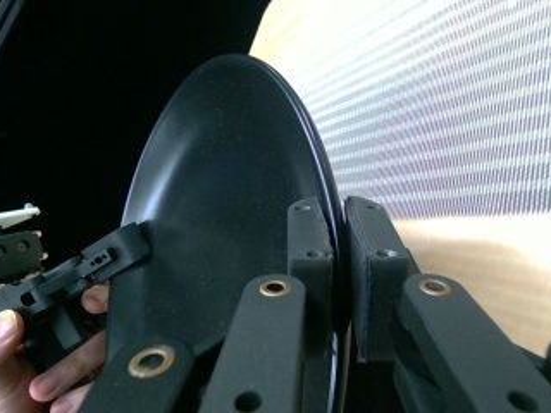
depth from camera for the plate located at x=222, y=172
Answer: It's 19.8 centimetres away.
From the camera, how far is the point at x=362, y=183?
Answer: 25.6 centimetres, roughly.
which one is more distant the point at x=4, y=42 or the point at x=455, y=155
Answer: The point at x=4, y=42, I'd say.
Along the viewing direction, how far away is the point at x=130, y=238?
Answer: Estimated at 24.5 centimetres.
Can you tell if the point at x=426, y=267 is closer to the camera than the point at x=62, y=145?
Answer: Yes
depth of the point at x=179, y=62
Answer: The camera is 117.6 centimetres from the point at x=179, y=62.
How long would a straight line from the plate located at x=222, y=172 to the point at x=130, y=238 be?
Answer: They're about 8.9 centimetres apart.
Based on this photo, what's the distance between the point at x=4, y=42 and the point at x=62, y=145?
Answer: approx 27.2 centimetres
